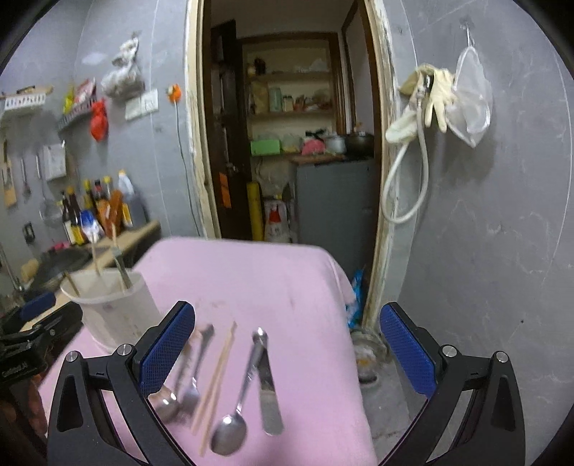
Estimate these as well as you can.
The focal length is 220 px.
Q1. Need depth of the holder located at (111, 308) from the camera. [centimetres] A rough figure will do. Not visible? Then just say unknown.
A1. ~20 cm

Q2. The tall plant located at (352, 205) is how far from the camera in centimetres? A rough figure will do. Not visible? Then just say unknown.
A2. unknown

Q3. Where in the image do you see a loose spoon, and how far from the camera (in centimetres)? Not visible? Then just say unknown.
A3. (233, 415), 18 cm

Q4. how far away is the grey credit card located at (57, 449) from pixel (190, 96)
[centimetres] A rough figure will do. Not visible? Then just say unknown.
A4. unknown

